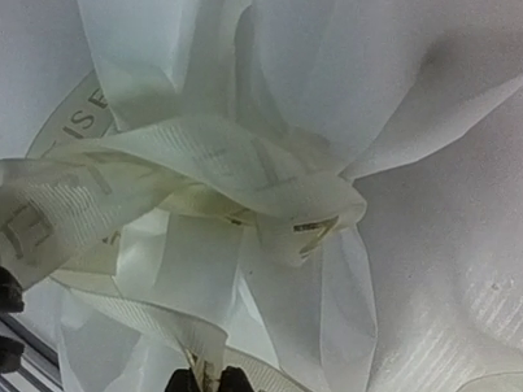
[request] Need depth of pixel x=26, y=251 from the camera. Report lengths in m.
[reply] 0.091 metres
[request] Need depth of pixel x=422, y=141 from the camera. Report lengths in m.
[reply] 0.134 metres
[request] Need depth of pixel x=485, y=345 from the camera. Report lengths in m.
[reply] 0.147 metres
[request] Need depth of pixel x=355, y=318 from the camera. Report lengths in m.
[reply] 0.161 metres
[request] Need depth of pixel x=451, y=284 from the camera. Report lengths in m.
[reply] 0.147 metres
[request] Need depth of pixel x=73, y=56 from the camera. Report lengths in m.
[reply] 0.175 metres
